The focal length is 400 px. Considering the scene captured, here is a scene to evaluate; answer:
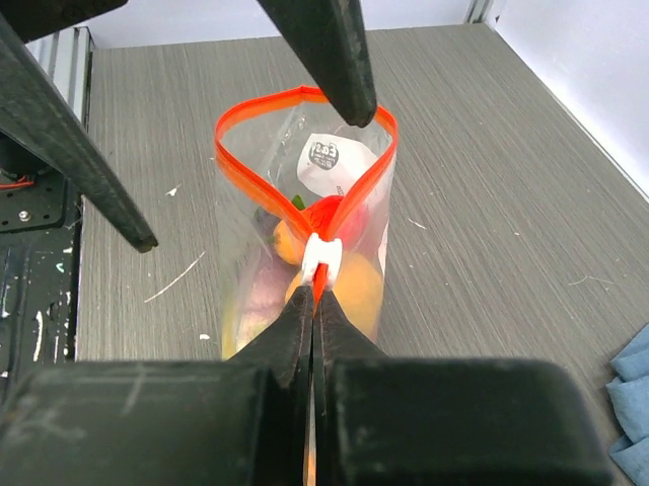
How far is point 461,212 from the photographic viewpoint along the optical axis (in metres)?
0.490

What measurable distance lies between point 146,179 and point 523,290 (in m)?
0.455

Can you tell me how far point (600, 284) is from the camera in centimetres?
44.9

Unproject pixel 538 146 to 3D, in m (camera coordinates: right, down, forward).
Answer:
(0.319, -0.147, 0.572)

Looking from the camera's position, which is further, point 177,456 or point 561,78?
point 561,78

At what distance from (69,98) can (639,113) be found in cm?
78.6

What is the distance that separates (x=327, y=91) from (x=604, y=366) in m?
0.423

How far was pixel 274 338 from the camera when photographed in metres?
0.094

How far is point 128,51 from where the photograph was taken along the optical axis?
62.3 centimetres

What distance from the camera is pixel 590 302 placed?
17.07 inches

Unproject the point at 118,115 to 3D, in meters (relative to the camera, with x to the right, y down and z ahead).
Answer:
(-0.273, -0.179, 0.537)

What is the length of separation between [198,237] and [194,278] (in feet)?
0.171

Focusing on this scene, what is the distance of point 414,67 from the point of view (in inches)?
25.91

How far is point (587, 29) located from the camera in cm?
59.6

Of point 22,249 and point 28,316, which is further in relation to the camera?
point 22,249

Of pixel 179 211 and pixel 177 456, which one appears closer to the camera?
pixel 177 456

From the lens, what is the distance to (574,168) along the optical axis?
55.3 cm

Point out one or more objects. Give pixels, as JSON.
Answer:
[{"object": "clear plastic bag", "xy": [370, 243]}]
